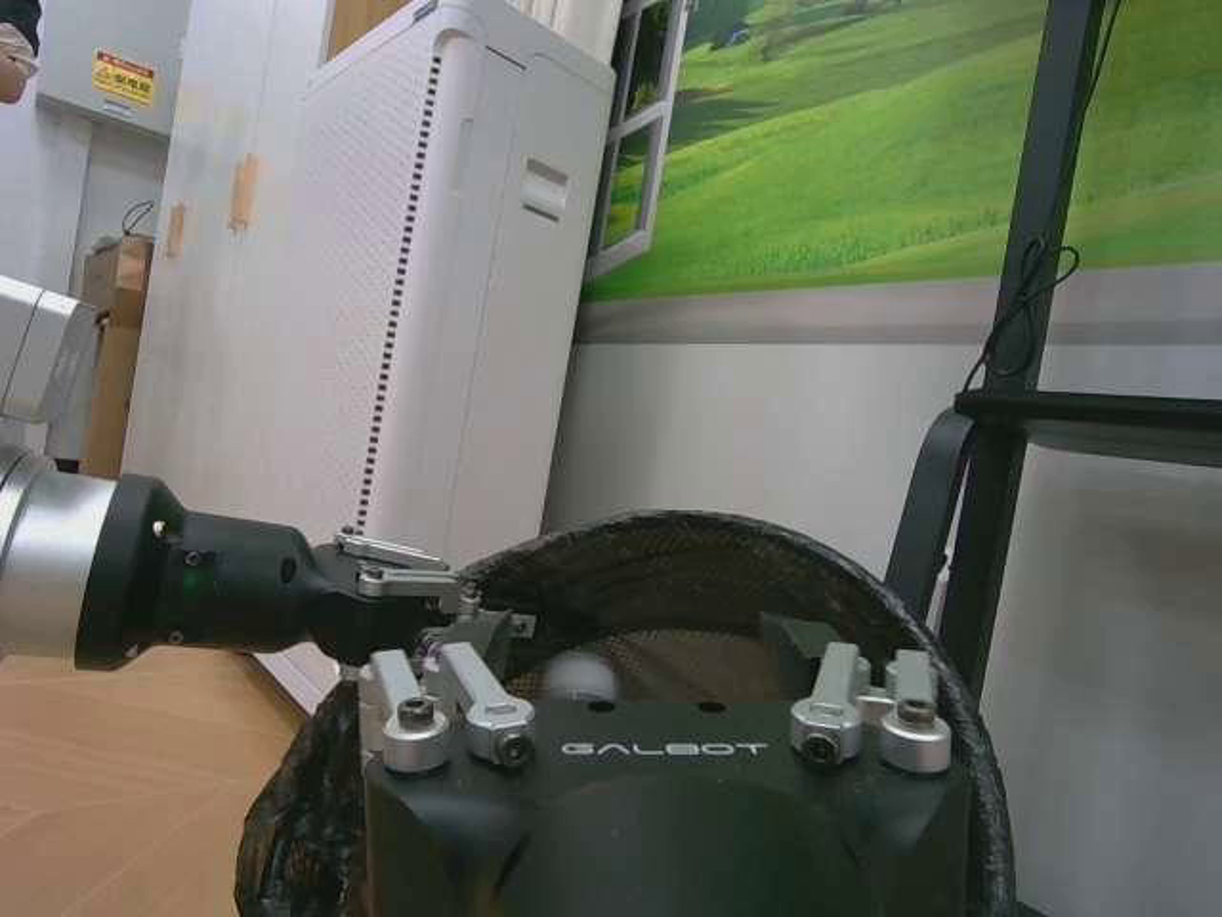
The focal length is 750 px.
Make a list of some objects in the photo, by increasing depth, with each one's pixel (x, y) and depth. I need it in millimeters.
- black trash bag: [674, 602], 322 mm
- white round object: [571, 675], 326 mm
- black cable: [1035, 255], 733 mm
- black metal shelf rack: [970, 459], 766 mm
- white tall cabinet: [247, 65], 1835 mm
- brown cardboard box: [115, 277], 2640 mm
- gray electrical box: [113, 60], 2816 mm

